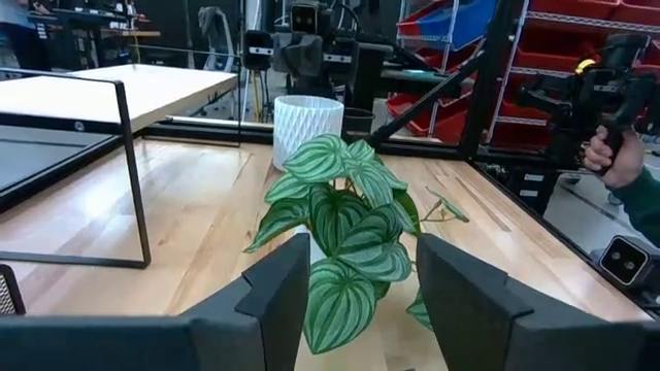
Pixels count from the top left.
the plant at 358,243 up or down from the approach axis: down
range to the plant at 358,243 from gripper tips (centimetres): 14
